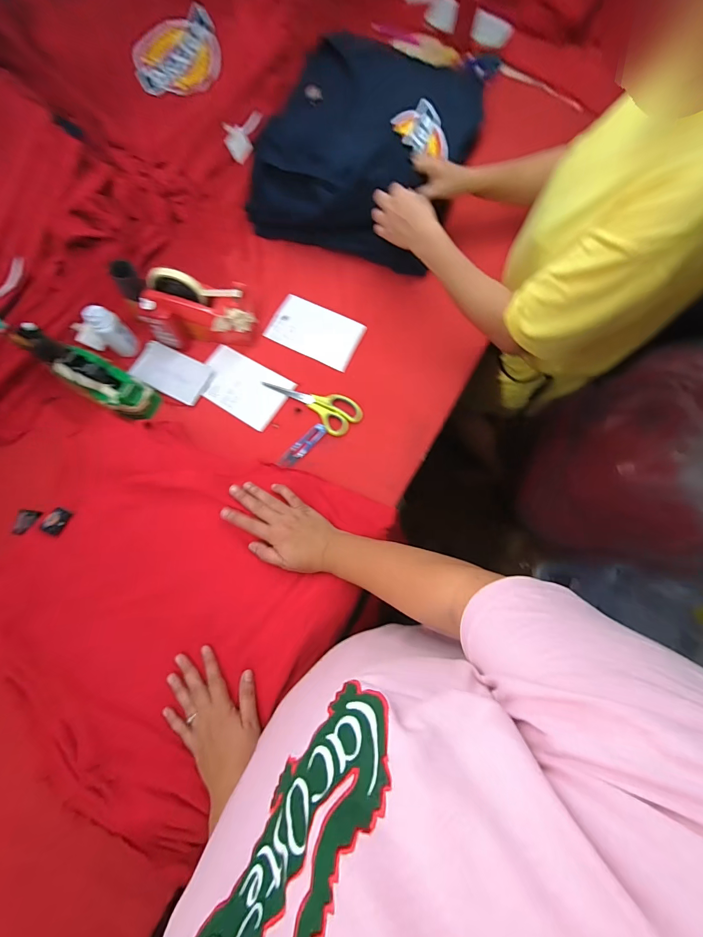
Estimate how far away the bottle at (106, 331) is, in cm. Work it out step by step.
Edge pixels: (88, 305), (134, 356)
True size ≈ 12.3 cm
Size in pixels = √((134 - 88)² + (356 - 305)²) = 69 px
Focal length ≈ 360 px
Distance = focal length × true size / size in pixels = 360 × 12.3 / 69 = 64.2 cm
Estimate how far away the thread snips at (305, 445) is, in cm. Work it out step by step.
Edge pixels: (281, 466), (324, 427)
True size ≈ 10.4 cm
Size in pixels = √((324 - 281)² + (466 - 427)²) = 58 px
Distance = focal length × true size / size in pixels = 360 × 10.4 / 58 = 64.6 cm
